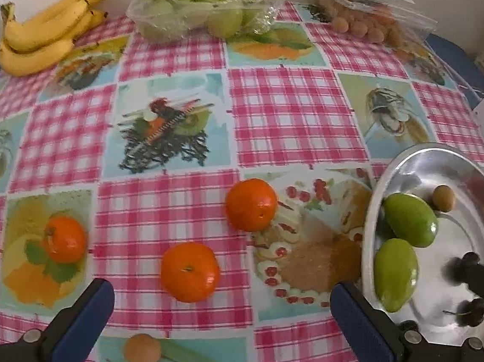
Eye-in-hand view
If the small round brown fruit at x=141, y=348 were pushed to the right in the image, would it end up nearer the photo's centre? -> yes
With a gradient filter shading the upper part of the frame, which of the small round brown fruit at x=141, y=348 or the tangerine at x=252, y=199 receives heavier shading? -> the tangerine
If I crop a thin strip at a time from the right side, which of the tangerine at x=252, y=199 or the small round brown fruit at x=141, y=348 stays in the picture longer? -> the small round brown fruit
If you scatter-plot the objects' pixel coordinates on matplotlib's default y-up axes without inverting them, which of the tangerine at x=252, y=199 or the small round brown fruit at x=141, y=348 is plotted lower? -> the tangerine
